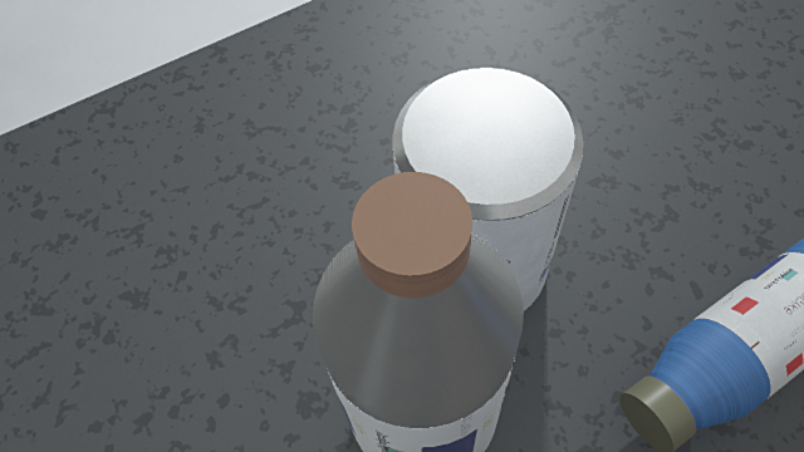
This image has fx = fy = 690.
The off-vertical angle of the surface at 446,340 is 30 deg.
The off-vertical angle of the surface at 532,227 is 0 deg.
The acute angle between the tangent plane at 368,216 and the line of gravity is 90 deg.
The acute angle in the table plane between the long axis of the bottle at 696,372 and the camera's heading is 60 deg.
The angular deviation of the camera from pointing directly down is 31 deg.
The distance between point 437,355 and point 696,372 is 15 cm.
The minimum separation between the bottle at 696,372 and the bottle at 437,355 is 5 cm.
